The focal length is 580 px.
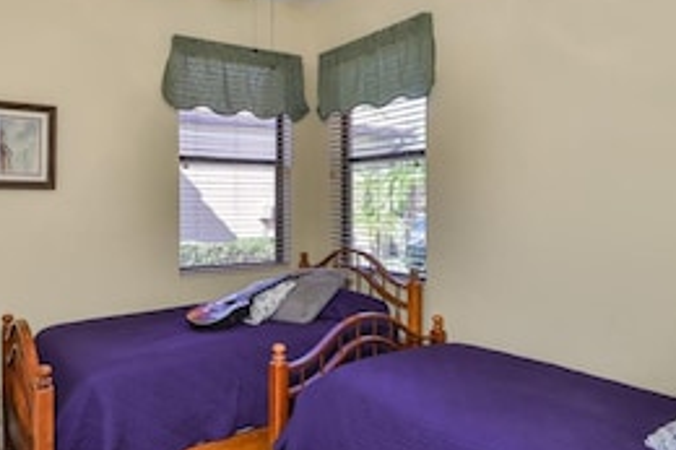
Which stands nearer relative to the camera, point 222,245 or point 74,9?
point 74,9

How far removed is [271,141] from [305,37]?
780 millimetres

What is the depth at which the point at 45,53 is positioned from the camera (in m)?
3.02

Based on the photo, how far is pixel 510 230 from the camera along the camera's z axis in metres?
2.94

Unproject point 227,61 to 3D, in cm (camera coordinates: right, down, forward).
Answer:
(-75, -108, 364)

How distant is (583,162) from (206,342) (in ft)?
6.06

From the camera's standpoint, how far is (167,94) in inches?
135

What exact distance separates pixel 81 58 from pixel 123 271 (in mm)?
1284

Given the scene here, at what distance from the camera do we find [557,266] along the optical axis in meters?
2.76

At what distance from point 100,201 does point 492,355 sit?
2279mm

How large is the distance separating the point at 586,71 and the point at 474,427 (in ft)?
5.27

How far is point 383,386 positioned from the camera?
2187 millimetres

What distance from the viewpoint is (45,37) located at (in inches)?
119

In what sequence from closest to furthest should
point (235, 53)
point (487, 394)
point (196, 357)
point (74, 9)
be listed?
point (487, 394) < point (196, 357) < point (74, 9) < point (235, 53)

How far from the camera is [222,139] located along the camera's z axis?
3.80 m

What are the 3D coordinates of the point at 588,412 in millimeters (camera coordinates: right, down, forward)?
(785, 590, 2034)

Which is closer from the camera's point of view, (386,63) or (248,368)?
(248,368)

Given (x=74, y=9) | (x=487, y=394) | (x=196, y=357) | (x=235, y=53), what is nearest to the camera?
(x=487, y=394)

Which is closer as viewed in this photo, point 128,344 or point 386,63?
point 128,344

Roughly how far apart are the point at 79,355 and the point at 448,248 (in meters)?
1.94

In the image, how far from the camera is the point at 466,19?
3054mm

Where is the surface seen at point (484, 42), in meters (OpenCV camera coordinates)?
(0.71, -0.94, 2.98)

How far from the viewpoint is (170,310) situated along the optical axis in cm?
344
